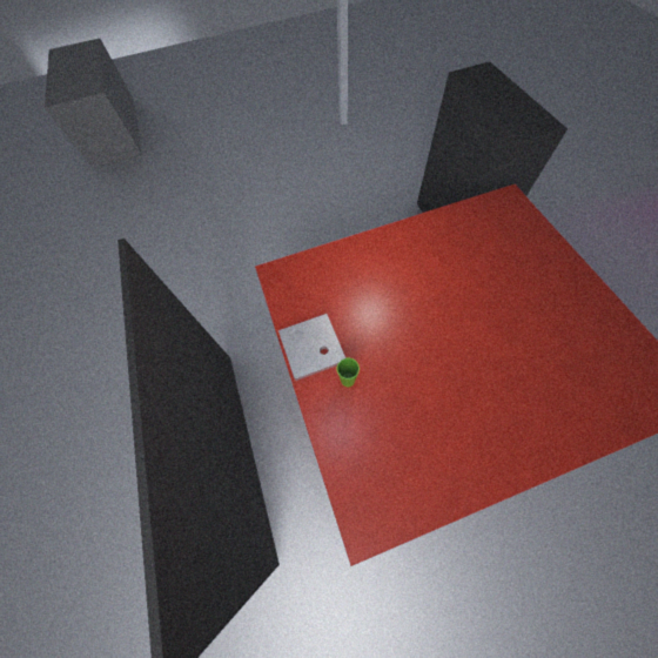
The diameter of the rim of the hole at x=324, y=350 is 3 centimetres.
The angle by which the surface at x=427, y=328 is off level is 0 deg.
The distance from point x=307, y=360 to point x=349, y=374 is 15 centimetres.
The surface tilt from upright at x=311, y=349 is 90 deg.
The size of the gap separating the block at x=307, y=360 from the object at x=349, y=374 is 3 centimetres.
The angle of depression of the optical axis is 64 deg.
